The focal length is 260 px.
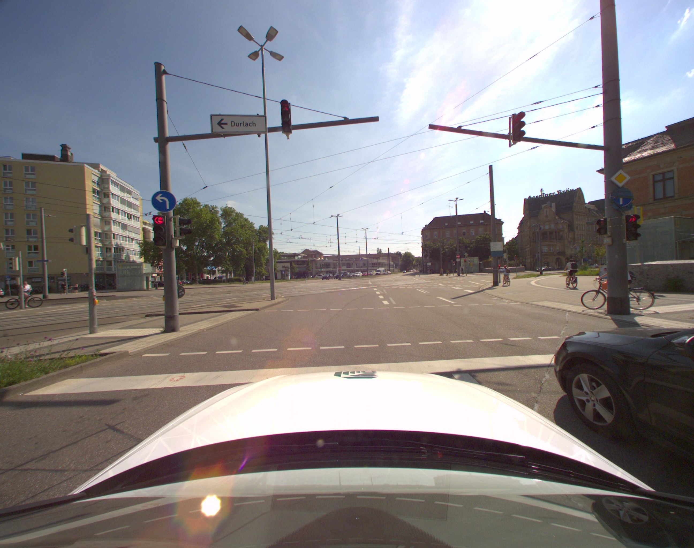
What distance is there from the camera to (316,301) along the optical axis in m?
14.6

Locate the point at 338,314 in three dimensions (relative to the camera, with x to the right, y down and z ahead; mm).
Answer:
(-516, 1563, 9900)

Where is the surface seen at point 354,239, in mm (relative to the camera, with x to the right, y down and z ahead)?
(291, -3847, 30498)

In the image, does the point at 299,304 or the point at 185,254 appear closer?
the point at 299,304

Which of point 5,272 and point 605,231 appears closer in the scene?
point 605,231

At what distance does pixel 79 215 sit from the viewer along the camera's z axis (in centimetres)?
4671

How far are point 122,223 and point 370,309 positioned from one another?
6798 centimetres

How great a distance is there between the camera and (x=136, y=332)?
7.37 metres

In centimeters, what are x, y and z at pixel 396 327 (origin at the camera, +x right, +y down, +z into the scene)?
(124, 151, 724)

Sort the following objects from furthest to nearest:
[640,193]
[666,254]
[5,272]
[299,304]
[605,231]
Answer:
[5,272], [640,193], [666,254], [299,304], [605,231]

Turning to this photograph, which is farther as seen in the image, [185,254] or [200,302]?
[185,254]

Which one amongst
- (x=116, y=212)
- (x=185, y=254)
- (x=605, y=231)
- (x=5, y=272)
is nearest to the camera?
(x=605, y=231)

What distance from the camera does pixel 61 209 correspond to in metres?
46.0

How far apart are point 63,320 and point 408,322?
13825 millimetres

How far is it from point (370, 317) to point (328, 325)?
202 cm

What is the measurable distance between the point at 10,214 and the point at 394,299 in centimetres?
6832

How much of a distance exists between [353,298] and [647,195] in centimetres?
3009

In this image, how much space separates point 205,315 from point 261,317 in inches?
110

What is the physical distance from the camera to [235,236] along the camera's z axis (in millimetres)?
66915

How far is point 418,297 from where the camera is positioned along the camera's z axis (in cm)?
1533

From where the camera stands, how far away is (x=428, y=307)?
11.4 metres

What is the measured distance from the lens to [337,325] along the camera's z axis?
25.3ft

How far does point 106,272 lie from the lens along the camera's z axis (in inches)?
2028
